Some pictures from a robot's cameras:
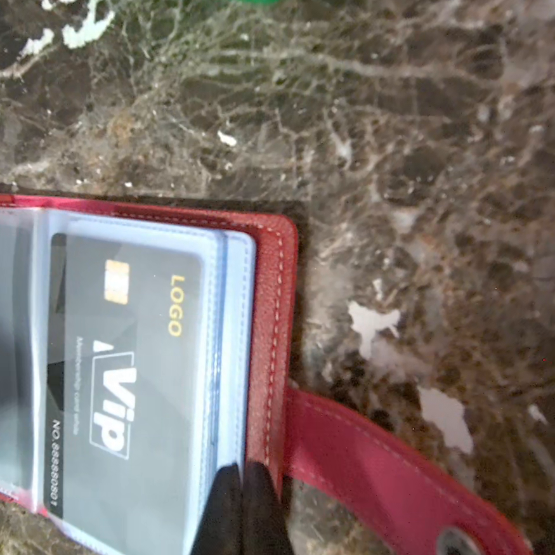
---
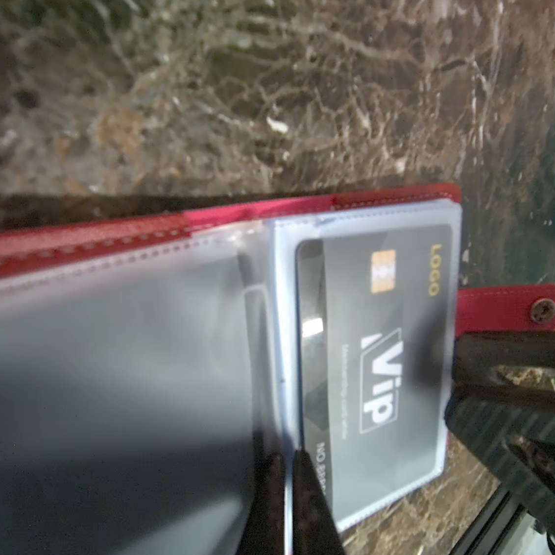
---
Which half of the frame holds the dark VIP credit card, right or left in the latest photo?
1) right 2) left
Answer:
1
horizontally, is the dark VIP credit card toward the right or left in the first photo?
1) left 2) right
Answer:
1
